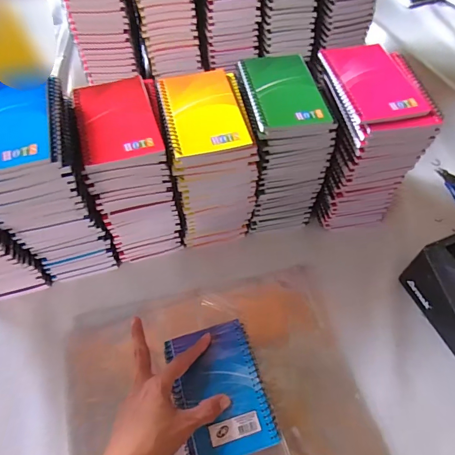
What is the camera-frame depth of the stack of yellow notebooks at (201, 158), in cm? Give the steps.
Edges: (199, 72), (228, 239)
Actual span across the view: about 22.9 cm
Span in pixels = sqrt((228 - 199)^2 + (239 - 72)^2) = 169 px
Focal length: about 370 px
Distance = focal length * actual span / span in pixels = 370 * 22.9 / 169 = 50.1 cm
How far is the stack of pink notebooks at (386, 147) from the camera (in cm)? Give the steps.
Edges: (378, 44), (378, 222)
Actual span across the view: about 24.2 cm
Span in pixels = 222 - 44 = 178 px
Distance = focal length * actual span / span in pixels = 370 * 24.2 / 178 = 50.3 cm
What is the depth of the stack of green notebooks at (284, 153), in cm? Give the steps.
Edges: (283, 55), (297, 226)
Actual span across the view: about 23.8 cm
Span in pixels = sqrt((297 - 283)^2 + (226 - 55)^2) = 172 px
Distance = focal length * actual span / span in pixels = 370 * 23.8 / 172 = 51.2 cm
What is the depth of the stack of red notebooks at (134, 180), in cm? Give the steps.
Edges: (109, 82), (146, 258)
Actual span across the view: about 23.4 cm
Span in pixels = sqrt((146 - 109)^2 + (258 - 82)^2) = 180 px
Distance = focal length * actual span / span in pixels = 370 * 23.4 / 180 = 48.1 cm
